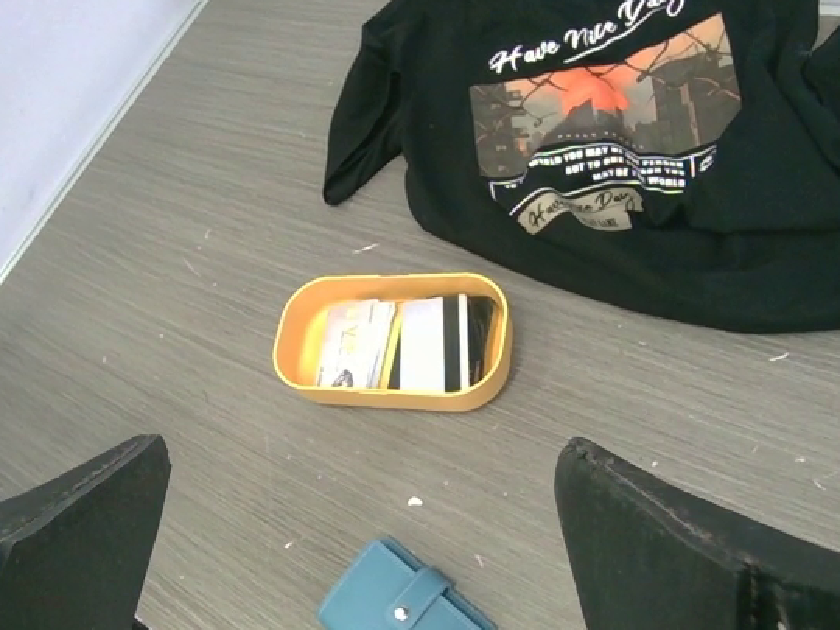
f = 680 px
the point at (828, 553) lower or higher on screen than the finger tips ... Lower
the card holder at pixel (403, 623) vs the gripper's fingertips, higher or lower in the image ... Lower
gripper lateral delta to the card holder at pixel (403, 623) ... Right by 0.026 metres
